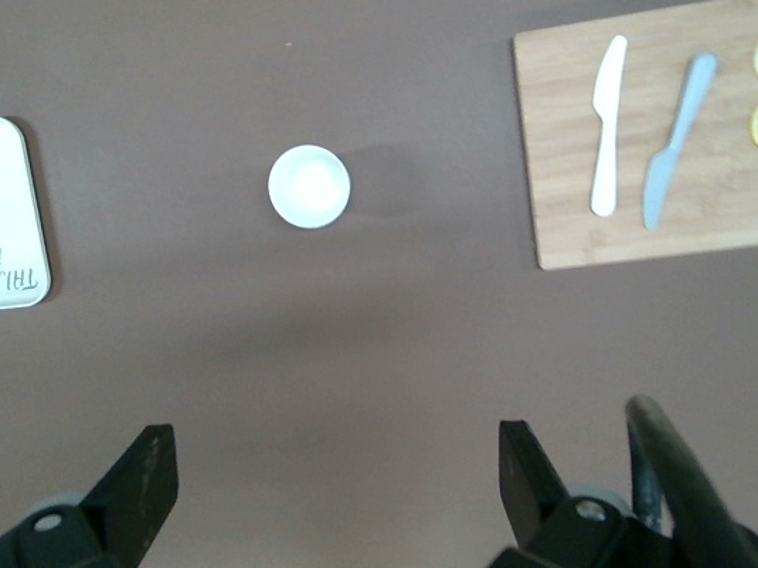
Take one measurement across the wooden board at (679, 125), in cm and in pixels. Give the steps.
True size ~ 23.7 cm
Opposite edges: (667, 9), (694, 251)
Size in the image = sqrt((694 - 667)**2 + (251 - 9)**2) = 244 px
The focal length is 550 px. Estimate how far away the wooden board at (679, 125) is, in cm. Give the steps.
Depth = focal length * true size / size in the image = 550 * 23.7 / 244 = 53.4 cm
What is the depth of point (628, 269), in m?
0.563
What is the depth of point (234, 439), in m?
0.634
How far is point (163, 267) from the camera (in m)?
0.620
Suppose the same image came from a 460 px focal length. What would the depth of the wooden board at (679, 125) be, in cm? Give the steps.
Depth = focal length * true size / size in the image = 460 * 23.7 / 244 = 44.7 cm
